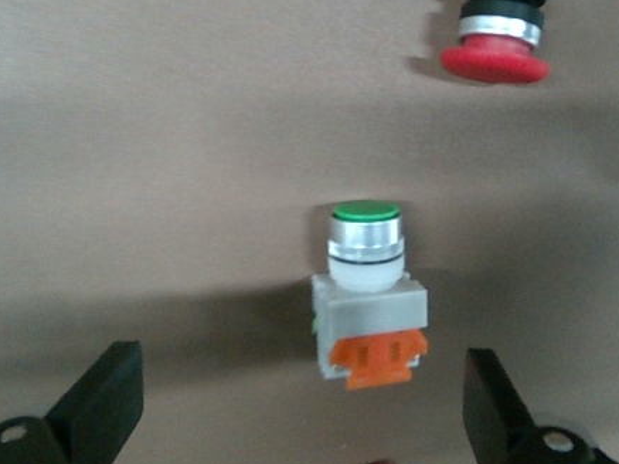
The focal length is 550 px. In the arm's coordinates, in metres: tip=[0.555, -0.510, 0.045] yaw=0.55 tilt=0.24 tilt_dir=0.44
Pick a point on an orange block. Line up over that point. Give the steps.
Orange block: at (377, 359)
Where the gripper would land: (280, 318)
Error right in the image ≈ 0.029 m
Error up in the image ≈ -0.007 m
Image right, in the arm's axes = (cos(yaw), sin(yaw)) = (cos(0.55), sin(0.55)) = (0.853, 0.523)
Image up, in the arm's axes = (-sin(yaw), cos(yaw)) = (-0.523, 0.853)
Move = error right × image right + error up × image up = 0.029 × (0.853, 0.523) + (-0.007) × (-0.523, 0.853) = (0.028, 0.009) m
Target = tip + move = (0.555, -0.510) + (0.028, 0.009) = (0.583, -0.501) m
Distance to move = √(0.028² + 0.009²) = 0.029 m
Lined up already (within 0.02 m)? 0.029 ≥ 0.02, so no
